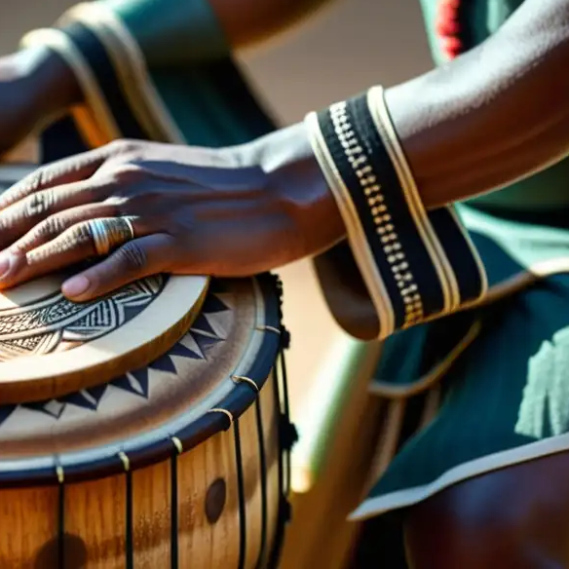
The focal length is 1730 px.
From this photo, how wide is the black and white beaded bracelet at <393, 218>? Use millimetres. Around 64mm
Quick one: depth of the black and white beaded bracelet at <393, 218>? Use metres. Around 1.035m
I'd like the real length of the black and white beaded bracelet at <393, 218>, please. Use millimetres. Around 142mm
